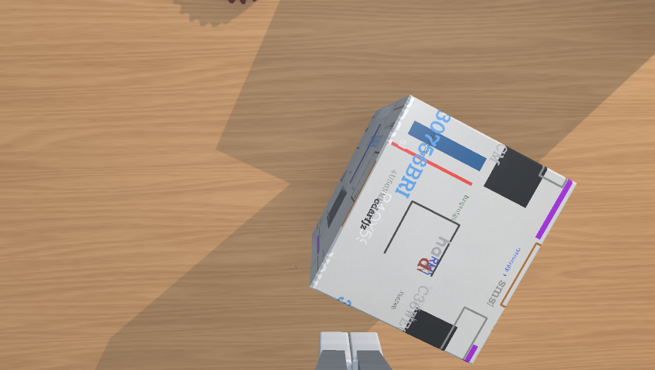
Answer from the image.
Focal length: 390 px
**Question:** Say the depth of the box at column 433, row 227. A rough figure will do.
**Answer:** 14 centimetres

**Question:** The spot at column 620, row 193 — depth? A rough figure will do.
**Answer:** 22 centimetres

**Question:** How far is the spot at column 449, row 42 from where the picture was taken? A rough figure will do.
**Answer:** 21 centimetres

**Question:** Find the distance between the spot at column 639, row 87 and the camera. A rough figure will do.
**Answer:** 22 centimetres

**Question:** Estimate the camera's range to the spot at column 328, row 177. A rough figure will do.
**Answer:** 22 centimetres

**Question:** Compute the depth of the spot at column 653, row 136 in camera coordinates. A rough figure will do.
**Answer:** 22 centimetres

**Question:** Find the distance between the spot at column 599, row 264 and the camera. A rough figure will do.
**Answer:** 23 centimetres

**Question:** the depth at the spot at column 187, row 185? A rough figure will do.
**Answer:** 22 centimetres

